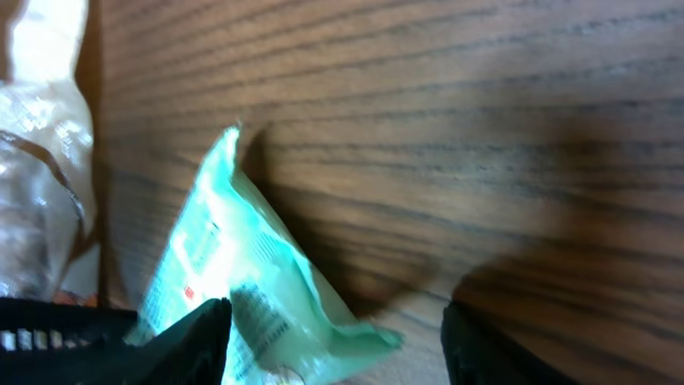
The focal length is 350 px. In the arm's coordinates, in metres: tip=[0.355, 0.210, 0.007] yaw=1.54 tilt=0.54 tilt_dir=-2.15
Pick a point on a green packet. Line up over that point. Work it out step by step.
Green packet: at (233, 257)
Where the gripper would land: (338, 318)
Gap right in the image ≈ -0.031 m
Gap up in the image ≈ 0.015 m
Image right, in the arm's axes = (cos(yaw), sin(yaw)) = (cos(1.54), sin(1.54)) = (0.031, 1.000)
Image up, in the arm's axes = (-sin(yaw), cos(yaw)) = (-1.000, 0.031)
Move = gap right · image right + gap up · image up = -0.031 · (0.031, 1.000) + 0.015 · (-1.000, 0.031) = (-0.016, -0.031) m
Target = tip + move = (0.355, 0.210) + (-0.016, -0.031) = (0.339, 0.179) m
Length of the move = √((-0.016)² + (-0.031)²) = 0.035 m
Lined up to begin with (within 0.02 m)? 0.035 ≥ 0.02, so no
